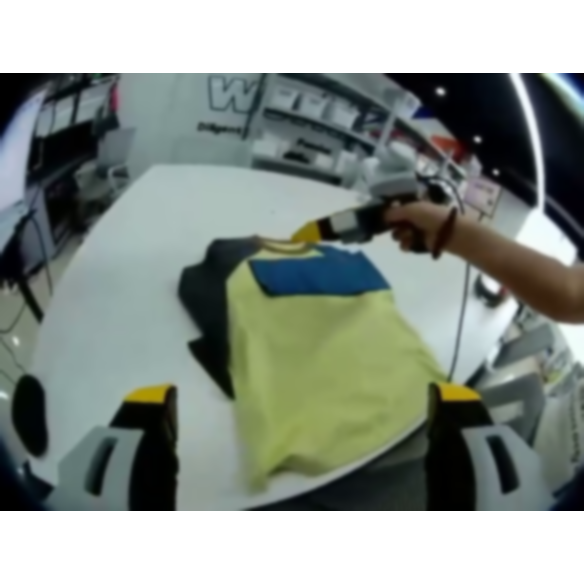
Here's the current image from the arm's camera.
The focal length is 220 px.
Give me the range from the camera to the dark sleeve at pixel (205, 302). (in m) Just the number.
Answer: 0.253
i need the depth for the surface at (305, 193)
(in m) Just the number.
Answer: 0.832
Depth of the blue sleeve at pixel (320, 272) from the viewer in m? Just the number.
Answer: 0.401
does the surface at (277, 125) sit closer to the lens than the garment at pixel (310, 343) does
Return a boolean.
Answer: False
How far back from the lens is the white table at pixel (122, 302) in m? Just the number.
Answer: 0.234
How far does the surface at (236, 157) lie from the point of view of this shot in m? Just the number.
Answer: 1.003
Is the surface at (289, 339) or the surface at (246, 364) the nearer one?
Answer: surface at (246, 364)
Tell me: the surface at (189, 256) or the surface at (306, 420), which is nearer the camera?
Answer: surface at (306, 420)
